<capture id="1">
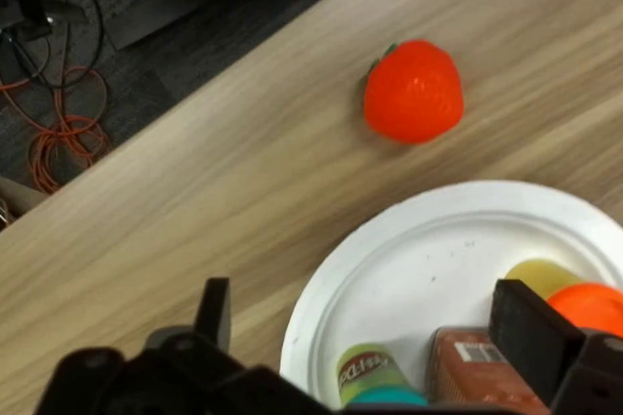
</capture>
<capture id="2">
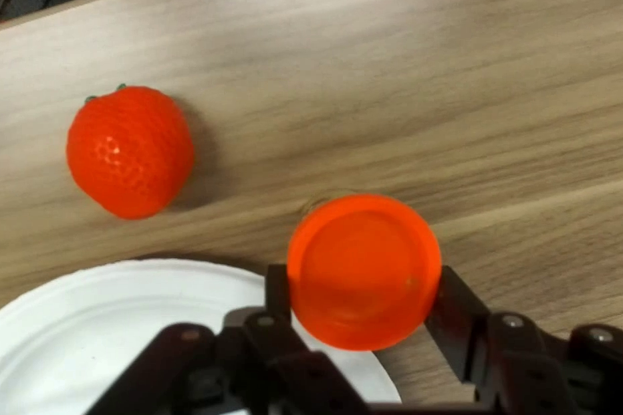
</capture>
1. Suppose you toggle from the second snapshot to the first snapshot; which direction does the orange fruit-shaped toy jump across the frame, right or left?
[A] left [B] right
B
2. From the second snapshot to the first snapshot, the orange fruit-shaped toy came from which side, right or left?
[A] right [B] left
B
